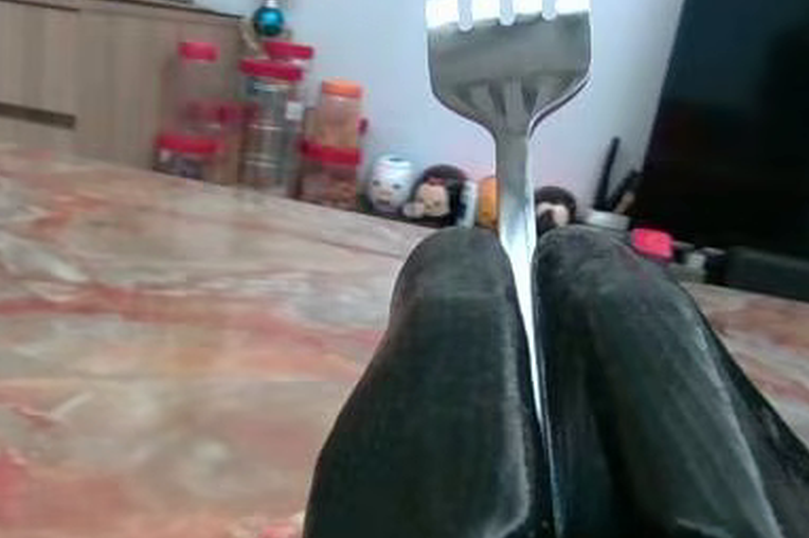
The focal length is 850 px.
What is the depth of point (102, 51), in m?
1.248
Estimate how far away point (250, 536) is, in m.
0.320
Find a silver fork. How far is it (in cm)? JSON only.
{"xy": [505, 75], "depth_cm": 10.9}
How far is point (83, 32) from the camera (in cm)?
119.6
